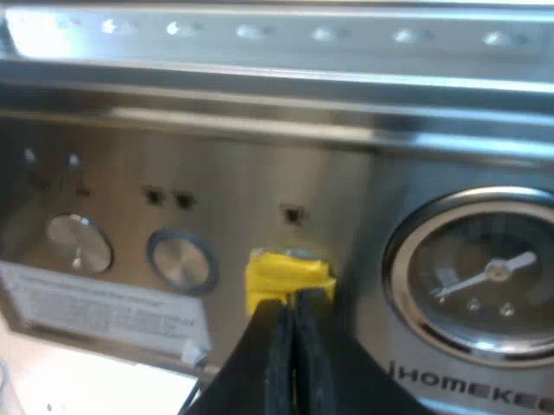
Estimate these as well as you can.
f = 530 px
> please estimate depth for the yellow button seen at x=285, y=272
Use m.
I'd say 0.121 m.
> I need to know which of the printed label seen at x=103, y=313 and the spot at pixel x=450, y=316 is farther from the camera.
The more distant is the printed label seen at x=103, y=313.
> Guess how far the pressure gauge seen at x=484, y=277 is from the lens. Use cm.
11.3 cm.
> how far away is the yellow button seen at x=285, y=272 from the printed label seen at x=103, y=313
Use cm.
roughly 6.7 cm
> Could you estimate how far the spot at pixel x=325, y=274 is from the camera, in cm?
It's 12.0 cm away.
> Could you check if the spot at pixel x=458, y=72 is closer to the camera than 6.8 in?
yes
